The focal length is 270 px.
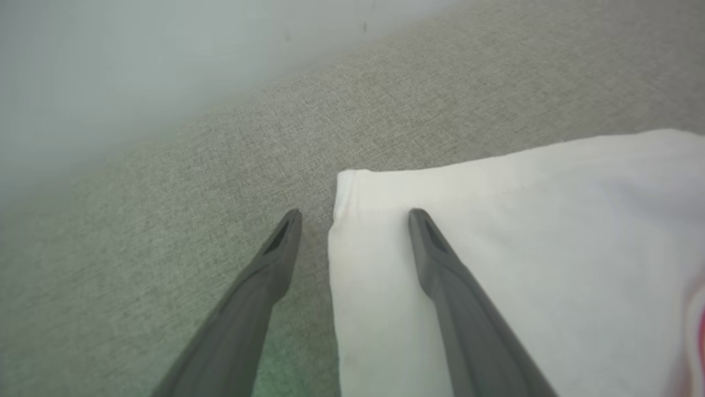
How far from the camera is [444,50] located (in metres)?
0.15

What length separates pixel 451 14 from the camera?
17.0cm

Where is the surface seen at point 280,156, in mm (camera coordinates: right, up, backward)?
(-35, 26, -129)

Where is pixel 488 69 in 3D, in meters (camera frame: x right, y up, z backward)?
(0.076, 0.079, -0.146)

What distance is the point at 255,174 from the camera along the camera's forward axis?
0.13 metres

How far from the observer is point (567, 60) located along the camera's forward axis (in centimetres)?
14.6

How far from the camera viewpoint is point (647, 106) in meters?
0.13

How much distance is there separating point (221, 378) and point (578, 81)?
20.2cm

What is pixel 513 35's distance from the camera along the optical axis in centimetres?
15.8

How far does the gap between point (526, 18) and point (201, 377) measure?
24.0cm

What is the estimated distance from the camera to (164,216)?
4.52 inches

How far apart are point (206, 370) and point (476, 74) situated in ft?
0.57

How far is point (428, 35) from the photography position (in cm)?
16.2

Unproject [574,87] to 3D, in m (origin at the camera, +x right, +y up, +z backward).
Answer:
(0.118, 0.066, -0.137)

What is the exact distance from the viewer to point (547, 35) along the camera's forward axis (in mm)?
156
